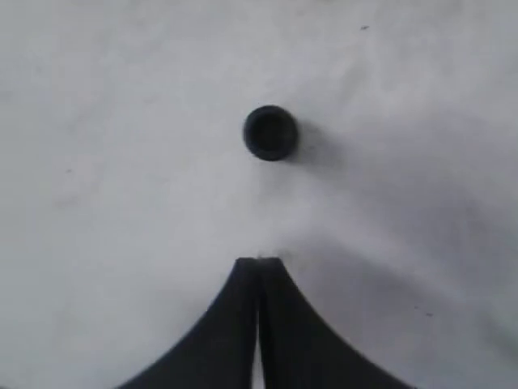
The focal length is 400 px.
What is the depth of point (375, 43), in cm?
14.9
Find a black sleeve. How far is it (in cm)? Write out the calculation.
Location: (270, 132)
Endpoints: (243, 133), (299, 133)
Span in pixels = 299 - 243 = 56 px
True span ~ 1.8 cm
Distance from the camera = focal length * true span / span in pixels = 400 * 1.8 / 56 = 12.9 cm
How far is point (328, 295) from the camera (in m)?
0.16
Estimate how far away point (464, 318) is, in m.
0.15
